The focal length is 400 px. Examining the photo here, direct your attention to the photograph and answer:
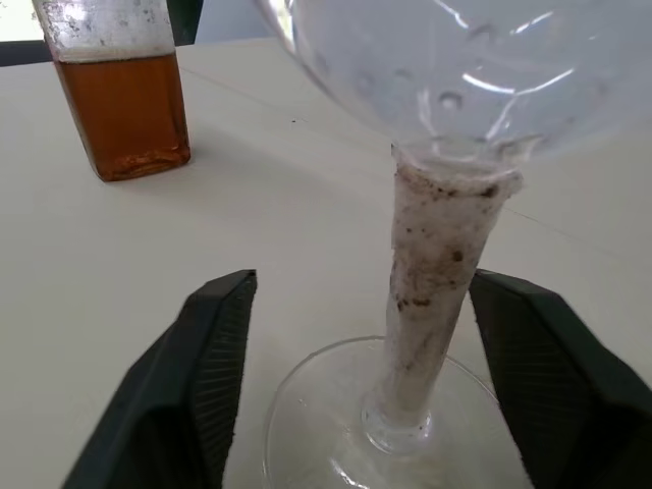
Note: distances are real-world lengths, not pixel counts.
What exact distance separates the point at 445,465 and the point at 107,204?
0.199 m

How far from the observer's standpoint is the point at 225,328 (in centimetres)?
7.4

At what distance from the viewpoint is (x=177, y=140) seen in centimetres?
22.8

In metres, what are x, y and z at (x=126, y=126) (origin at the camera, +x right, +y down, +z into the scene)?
(-0.102, -0.062, 0.211)

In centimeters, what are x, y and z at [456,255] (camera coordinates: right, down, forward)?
(2.2, 0.2, 6.6)

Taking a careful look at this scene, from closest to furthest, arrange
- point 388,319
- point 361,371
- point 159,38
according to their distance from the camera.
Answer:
point 388,319
point 361,371
point 159,38

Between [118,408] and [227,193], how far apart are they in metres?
0.173

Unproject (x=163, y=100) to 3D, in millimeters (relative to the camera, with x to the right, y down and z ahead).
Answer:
(-83, -77, 213)

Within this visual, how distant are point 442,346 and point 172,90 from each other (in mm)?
198

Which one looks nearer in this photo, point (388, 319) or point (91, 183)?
point (388, 319)

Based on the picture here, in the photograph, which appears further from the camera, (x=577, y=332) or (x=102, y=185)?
(x=102, y=185)

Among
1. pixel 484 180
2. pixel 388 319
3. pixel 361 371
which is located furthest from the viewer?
pixel 361 371

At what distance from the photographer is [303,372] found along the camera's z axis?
0.124 metres

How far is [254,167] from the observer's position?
249mm

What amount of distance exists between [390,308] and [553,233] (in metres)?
0.153

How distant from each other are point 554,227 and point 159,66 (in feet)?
0.705

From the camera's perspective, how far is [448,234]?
0.064 m

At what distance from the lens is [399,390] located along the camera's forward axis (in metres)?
0.092

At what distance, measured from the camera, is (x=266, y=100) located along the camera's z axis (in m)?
0.357

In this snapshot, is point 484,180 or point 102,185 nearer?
point 484,180

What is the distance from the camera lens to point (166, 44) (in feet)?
0.658

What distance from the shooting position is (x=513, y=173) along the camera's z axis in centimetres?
6.1

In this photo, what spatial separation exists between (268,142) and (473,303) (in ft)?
0.706
